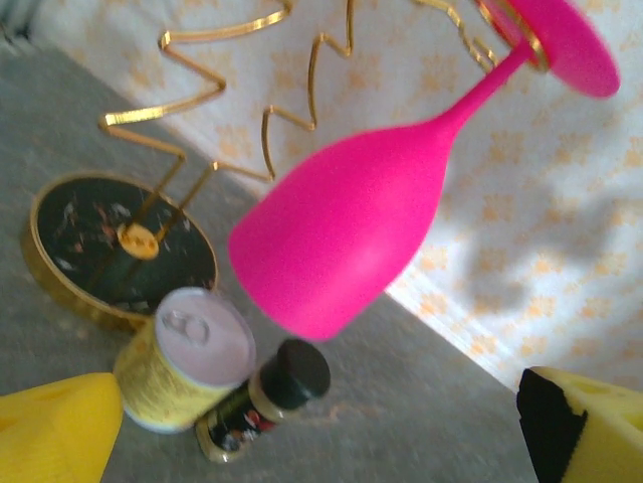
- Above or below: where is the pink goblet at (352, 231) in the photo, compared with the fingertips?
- The pink goblet at (352, 231) appears above the fingertips in the photo.
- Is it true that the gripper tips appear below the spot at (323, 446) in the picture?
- No.
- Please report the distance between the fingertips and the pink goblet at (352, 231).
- About 89 millimetres from the pink goblet at (352, 231).
